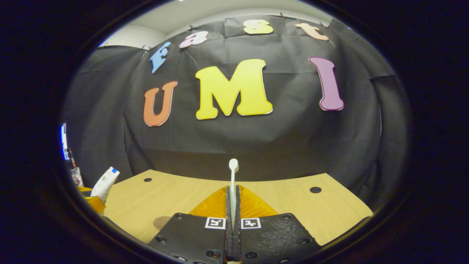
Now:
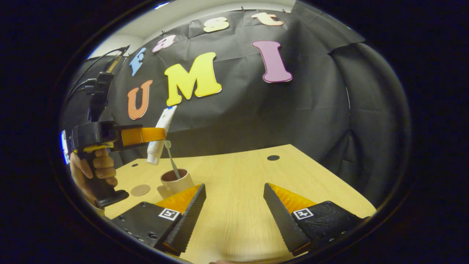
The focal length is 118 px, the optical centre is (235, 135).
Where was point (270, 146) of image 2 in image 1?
[307, 175]
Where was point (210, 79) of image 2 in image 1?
[258, 95]
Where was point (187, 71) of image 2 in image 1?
[228, 78]
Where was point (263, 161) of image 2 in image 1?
[307, 194]
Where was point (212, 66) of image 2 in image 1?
[262, 78]
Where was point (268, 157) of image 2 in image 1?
[310, 189]
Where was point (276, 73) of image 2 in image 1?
[331, 99]
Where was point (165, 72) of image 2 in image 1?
[197, 75]
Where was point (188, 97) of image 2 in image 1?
[227, 113]
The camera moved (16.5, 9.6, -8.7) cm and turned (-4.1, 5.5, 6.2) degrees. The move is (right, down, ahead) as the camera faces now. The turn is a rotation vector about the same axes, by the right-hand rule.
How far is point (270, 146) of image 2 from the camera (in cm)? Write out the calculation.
Same point in image 1: (307, 175)
Lens distortion: too large to triangulate
Estimated depth ≈ 62.3 cm
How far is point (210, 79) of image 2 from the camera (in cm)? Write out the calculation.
Same point in image 1: (258, 95)
Lens distortion: too large to triangulate
Estimated depth ≈ 54.6 cm
